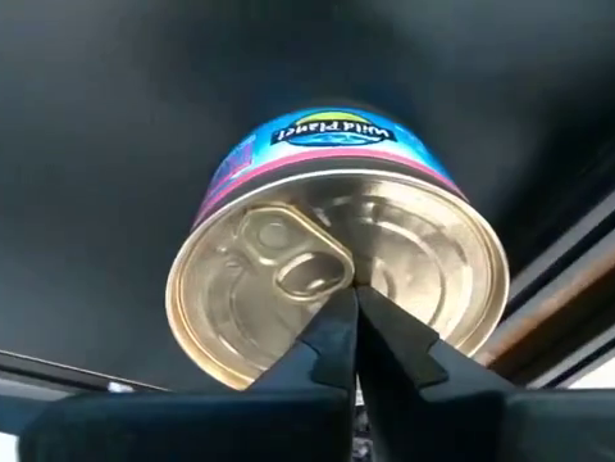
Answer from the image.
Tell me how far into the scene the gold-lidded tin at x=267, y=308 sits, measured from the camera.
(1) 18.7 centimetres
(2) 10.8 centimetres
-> (2)
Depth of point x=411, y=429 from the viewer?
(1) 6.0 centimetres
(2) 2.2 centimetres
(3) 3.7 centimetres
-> (1)
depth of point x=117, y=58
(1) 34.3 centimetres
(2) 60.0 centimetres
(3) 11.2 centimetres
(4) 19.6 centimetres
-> (3)
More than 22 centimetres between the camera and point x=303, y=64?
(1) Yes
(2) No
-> (2)
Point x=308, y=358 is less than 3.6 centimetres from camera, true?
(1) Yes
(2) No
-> (2)
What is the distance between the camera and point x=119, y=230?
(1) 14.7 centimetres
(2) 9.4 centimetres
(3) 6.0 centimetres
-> (1)
